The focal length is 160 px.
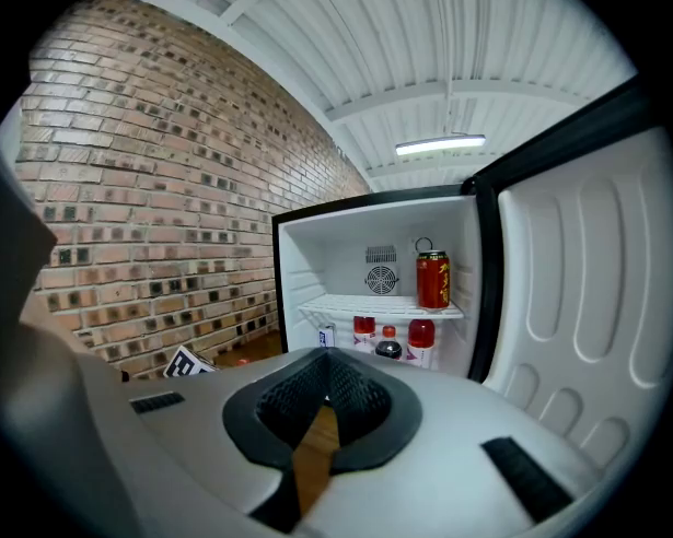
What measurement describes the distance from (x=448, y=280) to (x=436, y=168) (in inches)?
125.16

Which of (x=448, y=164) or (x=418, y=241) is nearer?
(x=418, y=241)

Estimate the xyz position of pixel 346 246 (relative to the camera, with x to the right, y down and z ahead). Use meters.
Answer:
(0.030, -0.069, 0.505)

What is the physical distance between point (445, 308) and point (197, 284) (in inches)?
30.31

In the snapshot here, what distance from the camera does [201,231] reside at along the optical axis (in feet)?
1.709

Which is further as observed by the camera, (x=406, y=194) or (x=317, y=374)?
(x=406, y=194)

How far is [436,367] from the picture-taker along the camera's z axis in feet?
1.177

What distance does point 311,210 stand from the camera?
12.67 inches

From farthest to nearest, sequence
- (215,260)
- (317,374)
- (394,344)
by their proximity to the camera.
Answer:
1. (215,260)
2. (394,344)
3. (317,374)

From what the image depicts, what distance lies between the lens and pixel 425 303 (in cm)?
30.2

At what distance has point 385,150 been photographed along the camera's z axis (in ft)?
7.267

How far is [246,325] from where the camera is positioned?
698mm

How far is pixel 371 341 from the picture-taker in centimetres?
43.6

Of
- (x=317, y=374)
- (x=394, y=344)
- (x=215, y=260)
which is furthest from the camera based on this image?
(x=215, y=260)

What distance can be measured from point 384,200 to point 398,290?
274 millimetres

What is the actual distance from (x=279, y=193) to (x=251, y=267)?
1.535 feet

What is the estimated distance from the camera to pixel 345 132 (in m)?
1.790

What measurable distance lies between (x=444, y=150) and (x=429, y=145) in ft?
3.142

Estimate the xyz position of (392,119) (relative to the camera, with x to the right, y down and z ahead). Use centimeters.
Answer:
(68.7, -181.6, 155.2)

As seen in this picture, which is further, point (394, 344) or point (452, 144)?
point (452, 144)

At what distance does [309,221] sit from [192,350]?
2.119 feet

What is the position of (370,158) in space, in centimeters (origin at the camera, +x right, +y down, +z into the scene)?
(57.3, -185.6, 243.7)

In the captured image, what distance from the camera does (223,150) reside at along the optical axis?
0.553 m
